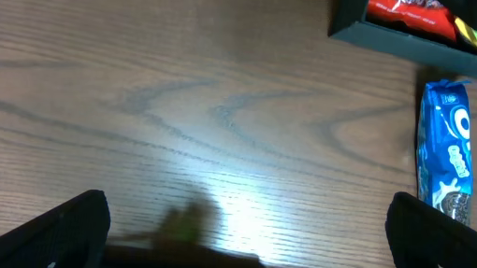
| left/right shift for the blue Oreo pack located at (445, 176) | 0.198 meters right. |
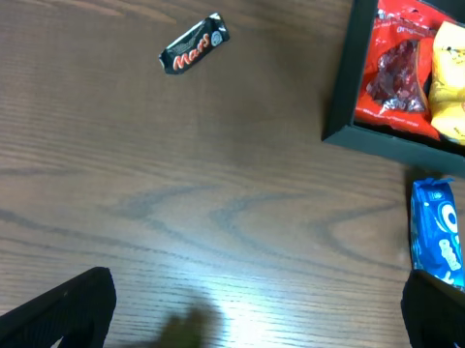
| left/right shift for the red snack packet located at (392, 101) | 0.142 meters right. |
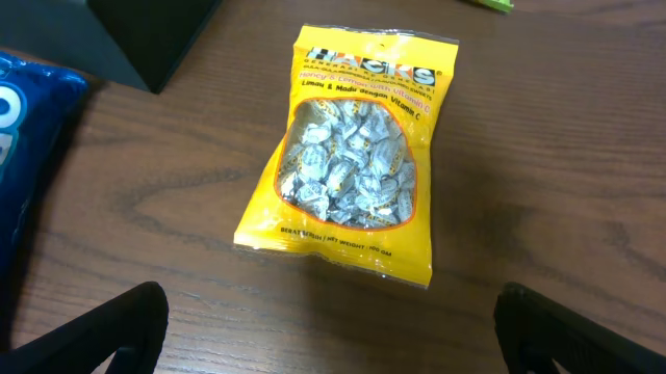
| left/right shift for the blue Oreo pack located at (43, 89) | 0.176 meters left. |
